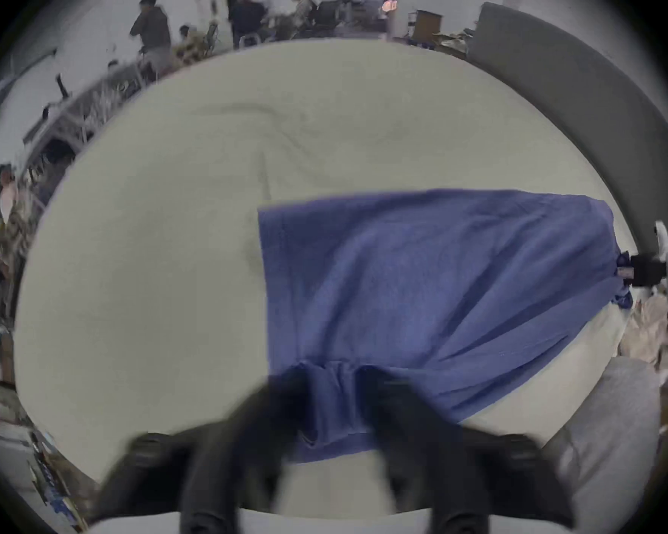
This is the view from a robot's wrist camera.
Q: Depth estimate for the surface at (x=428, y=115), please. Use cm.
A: ~25.9 cm.
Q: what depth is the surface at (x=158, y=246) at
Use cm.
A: ~16.0 cm.
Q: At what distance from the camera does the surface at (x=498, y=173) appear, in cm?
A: ~21.0 cm.
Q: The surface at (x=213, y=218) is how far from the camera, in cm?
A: ~17.1 cm.
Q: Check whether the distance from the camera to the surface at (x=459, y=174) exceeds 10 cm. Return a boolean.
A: True
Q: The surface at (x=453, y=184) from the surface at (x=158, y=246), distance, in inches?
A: ~11.7 in.
